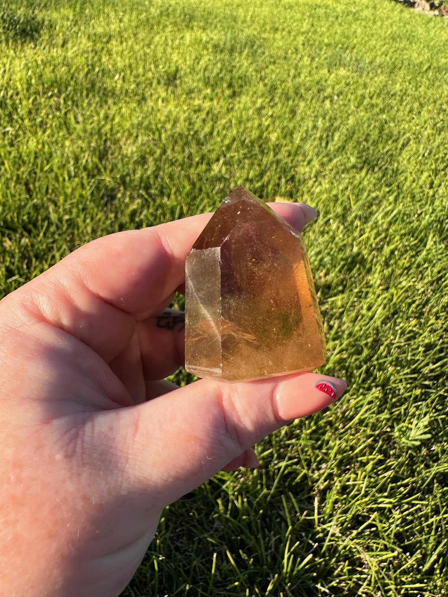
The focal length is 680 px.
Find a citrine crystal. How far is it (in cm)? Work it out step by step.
Pixel: (250, 296)
Endpoints: (241, 187), (257, 378)
Apparent span = sqrt((257 - 241)^2 + (378 - 187)^2) = 192 px
Physical span ≈ 6.0 cm
Distance = focal length * physical span / apparent span = 680 * 6.0 / 192 = 21.2 cm
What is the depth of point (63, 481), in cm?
18.5
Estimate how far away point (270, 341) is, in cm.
21.1
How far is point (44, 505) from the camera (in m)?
0.182
